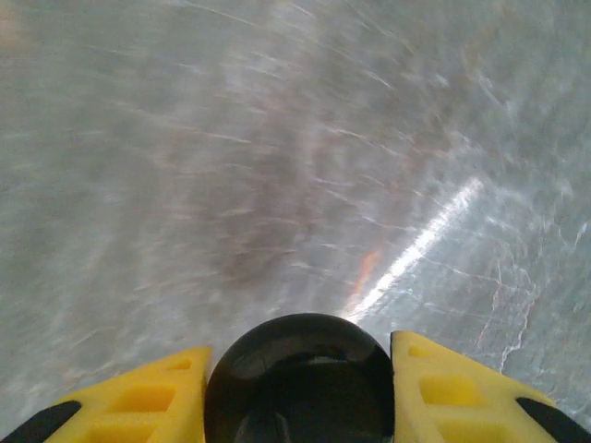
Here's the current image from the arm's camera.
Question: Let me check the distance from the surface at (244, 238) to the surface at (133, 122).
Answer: Straight line: 63 millimeters.

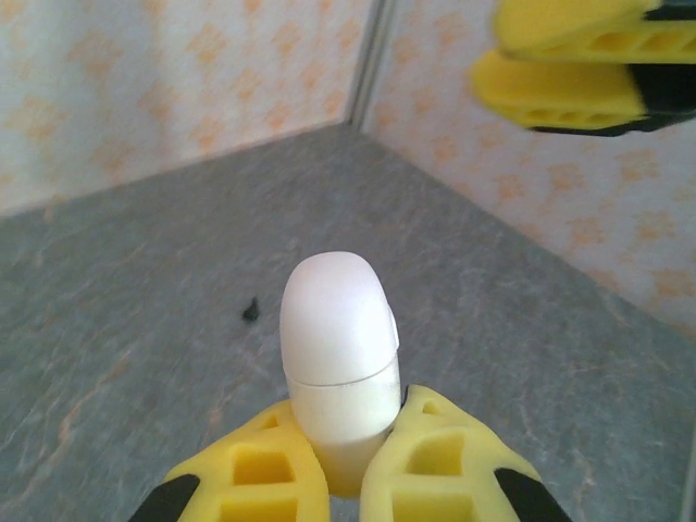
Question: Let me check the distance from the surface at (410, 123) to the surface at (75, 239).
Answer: Straight line: 602 millimeters.

